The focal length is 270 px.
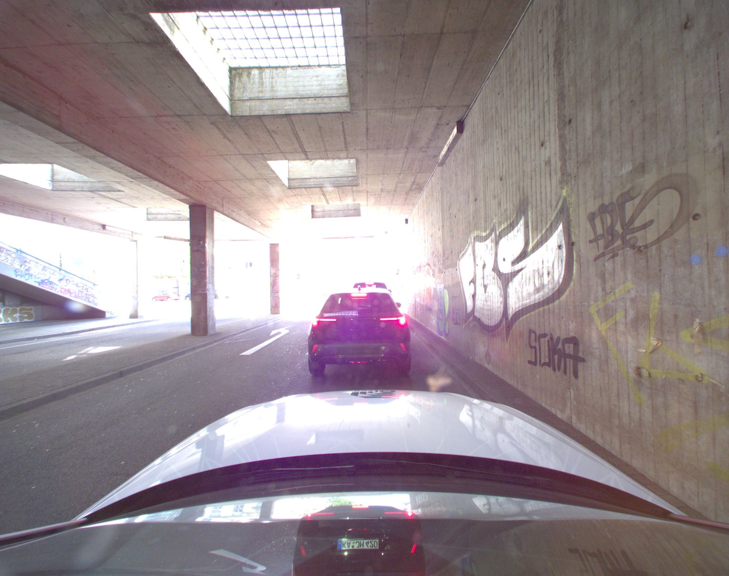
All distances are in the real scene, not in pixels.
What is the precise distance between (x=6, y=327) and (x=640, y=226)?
20.5 metres

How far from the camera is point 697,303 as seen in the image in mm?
1708

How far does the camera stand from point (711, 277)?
64.5 inches

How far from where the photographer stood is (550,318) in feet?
10.1

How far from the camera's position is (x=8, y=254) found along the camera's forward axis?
11421 mm

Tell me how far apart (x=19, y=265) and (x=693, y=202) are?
19.8 meters

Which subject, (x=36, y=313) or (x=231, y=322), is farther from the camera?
(x=36, y=313)

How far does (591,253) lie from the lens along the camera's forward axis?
250 centimetres

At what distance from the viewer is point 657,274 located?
1.94 metres

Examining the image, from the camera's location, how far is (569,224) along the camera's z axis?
9.00ft

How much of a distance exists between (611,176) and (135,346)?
10.3 m

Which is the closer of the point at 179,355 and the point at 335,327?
the point at 335,327

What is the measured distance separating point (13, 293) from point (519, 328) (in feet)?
68.8

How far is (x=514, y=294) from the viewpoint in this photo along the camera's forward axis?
3.81 meters

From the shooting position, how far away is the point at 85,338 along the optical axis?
9.45 m

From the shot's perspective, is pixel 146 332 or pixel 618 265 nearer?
pixel 618 265

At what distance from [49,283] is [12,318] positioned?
243 cm

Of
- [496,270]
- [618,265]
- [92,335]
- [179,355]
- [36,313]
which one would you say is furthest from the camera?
[36,313]

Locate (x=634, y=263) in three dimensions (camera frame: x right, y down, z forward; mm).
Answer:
(2043, -170, 2105)

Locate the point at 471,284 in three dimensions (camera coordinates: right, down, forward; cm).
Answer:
(202, -3, 543)

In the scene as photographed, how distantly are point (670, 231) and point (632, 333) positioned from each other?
775 mm

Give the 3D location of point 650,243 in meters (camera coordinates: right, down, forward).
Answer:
(2.04, -0.31, 1.98)

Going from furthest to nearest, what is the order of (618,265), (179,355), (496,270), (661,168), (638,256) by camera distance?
1. (179,355)
2. (496,270)
3. (618,265)
4. (638,256)
5. (661,168)
